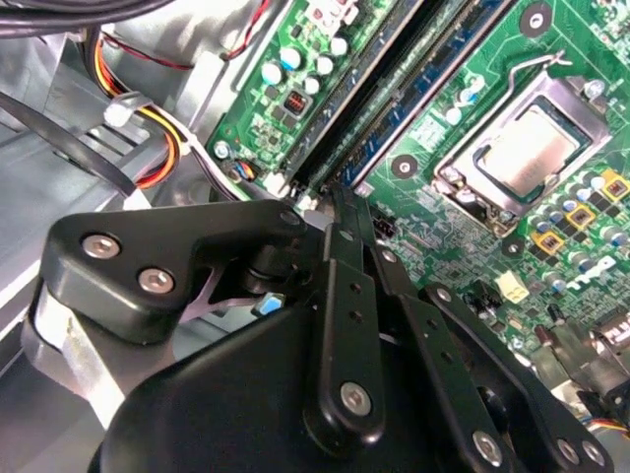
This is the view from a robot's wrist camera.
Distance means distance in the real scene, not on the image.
distance the spot at pixel (x=117, y=35) to the spot at pixel (x=23, y=33): 78 mm
closest to lens, the spot at pixel (x=118, y=214) or the spot at pixel (x=117, y=35): the spot at pixel (x=118, y=214)
line length the spot at pixel (x=271, y=414) to the spot at pixel (x=309, y=402): 7 mm
nearer of the spot at pixel (x=271, y=414) and the spot at pixel (x=23, y=33): the spot at pixel (x=271, y=414)
measured depth of the spot at pixel (x=258, y=196): 200 mm
